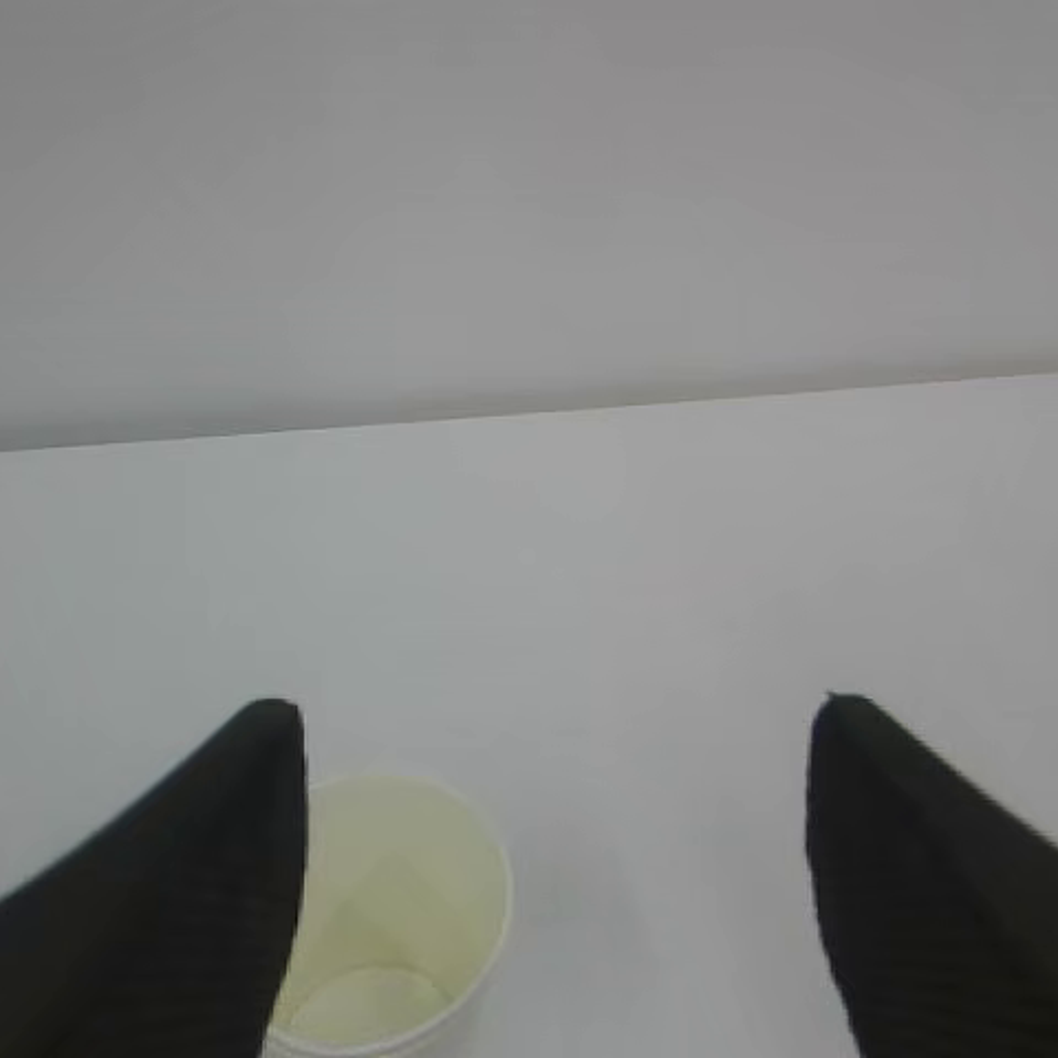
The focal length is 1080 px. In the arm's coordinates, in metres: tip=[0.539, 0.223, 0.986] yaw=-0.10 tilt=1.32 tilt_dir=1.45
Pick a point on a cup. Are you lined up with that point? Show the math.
Cup: at (386, 918)
Spot straight below the gripper: below the image
Gap right in the image ≈ -0.028 m
Gap up in the image ≈ 0.105 m
Image right, in the arm's axes = (cos(yaw), sin(yaw)) = (cos(-0.10), sin(-0.10)) = (0.995, -0.100)
Image up, in the arm's axes = (-sin(yaw), cos(yaw)) = (0.100, 0.995)
Move = gap right · image right + gap up · image up = -0.028 · (0.995, -0.100) + 0.105 · (0.100, 0.995) = (-0.017, 0.107) m
Goal = tip + move = (0.539, 0.223) + (-0.017, 0.107) = (0.522, 0.330) m
Distance to move = √((-0.017)² + 0.107²) = 0.108 m
Lined up (within 0.02 m)? 0.108 ≥ 0.02, so no
